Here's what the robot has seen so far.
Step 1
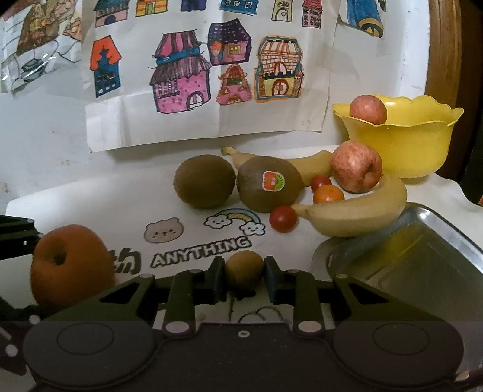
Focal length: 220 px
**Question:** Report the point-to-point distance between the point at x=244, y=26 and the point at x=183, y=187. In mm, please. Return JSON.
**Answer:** {"answer_mm": 229}

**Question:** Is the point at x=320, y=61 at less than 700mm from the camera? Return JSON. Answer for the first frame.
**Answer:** {"answer": true}

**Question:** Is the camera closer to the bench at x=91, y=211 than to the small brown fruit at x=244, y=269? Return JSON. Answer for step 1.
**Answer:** {"answer": false}

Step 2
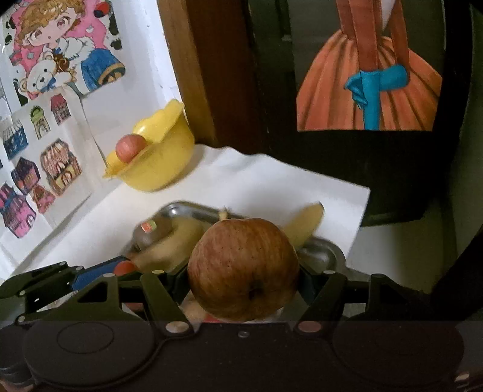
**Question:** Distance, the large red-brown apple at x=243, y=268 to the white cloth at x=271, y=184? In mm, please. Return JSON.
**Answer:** {"answer_mm": 307}

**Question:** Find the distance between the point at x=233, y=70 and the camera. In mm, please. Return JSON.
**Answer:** {"answer_mm": 506}

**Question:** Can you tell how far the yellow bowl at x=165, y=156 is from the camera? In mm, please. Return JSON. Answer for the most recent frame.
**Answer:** {"answer_mm": 370}

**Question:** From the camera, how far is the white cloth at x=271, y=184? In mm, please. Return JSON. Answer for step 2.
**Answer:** {"answer_mm": 394}

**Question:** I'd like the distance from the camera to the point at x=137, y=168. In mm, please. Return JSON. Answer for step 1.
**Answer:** {"answer_mm": 292}

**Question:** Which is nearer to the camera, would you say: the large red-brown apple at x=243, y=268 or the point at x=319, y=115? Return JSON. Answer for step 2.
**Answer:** {"answer": "large red-brown apple at x=243, y=268"}

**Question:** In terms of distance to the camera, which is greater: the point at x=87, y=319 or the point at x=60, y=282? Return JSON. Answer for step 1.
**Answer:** {"answer": "point at x=60, y=282"}

